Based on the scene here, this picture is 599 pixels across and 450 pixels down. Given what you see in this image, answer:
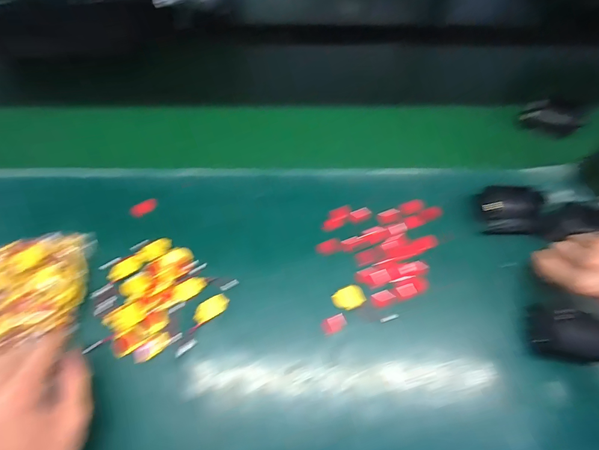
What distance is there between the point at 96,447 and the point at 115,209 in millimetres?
250

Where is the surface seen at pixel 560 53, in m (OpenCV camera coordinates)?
(0.399, -0.261, 0.542)

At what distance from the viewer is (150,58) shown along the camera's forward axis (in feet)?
2.446

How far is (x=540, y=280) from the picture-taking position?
1.263 feet

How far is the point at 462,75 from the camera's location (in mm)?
662

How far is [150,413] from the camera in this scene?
325 millimetres

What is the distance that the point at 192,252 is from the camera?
0.396 metres

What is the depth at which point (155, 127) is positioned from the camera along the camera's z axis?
0.751 meters

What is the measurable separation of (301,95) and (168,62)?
0.993ft

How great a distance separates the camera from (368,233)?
417mm

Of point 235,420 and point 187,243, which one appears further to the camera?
point 187,243

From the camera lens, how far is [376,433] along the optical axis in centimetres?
32.4

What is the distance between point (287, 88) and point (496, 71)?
1.449 ft

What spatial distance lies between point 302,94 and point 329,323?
0.641 meters

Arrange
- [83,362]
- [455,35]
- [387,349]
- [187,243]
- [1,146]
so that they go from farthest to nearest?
1. [455,35]
2. [1,146]
3. [187,243]
4. [387,349]
5. [83,362]

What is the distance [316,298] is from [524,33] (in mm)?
544

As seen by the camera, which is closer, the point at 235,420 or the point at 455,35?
the point at 235,420

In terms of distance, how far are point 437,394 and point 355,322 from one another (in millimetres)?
103

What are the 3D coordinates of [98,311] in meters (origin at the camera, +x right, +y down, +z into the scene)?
(-0.206, 0.089, 0.366)

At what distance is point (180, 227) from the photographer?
1.338ft

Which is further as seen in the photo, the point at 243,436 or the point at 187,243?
the point at 187,243

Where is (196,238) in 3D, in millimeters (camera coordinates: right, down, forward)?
(-115, 15, 400)

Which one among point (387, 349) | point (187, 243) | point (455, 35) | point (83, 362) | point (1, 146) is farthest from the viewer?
point (455, 35)
